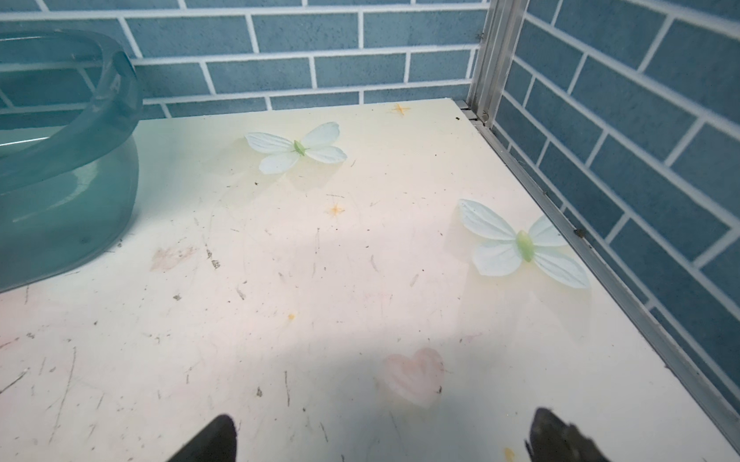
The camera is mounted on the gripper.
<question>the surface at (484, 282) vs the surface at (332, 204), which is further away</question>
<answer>surface at (332, 204)</answer>
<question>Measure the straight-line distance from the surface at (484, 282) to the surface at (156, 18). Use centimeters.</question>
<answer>41.6</answer>
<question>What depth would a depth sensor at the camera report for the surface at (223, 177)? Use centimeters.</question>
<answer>29.7</answer>
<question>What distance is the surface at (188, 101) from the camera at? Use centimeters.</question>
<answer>39.2</answer>
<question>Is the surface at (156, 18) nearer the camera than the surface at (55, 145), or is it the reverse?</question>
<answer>surface at (55, 145)</answer>
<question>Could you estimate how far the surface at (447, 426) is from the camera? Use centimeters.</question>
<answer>15.4</answer>
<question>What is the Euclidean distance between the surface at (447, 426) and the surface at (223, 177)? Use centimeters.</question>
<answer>27.6</answer>
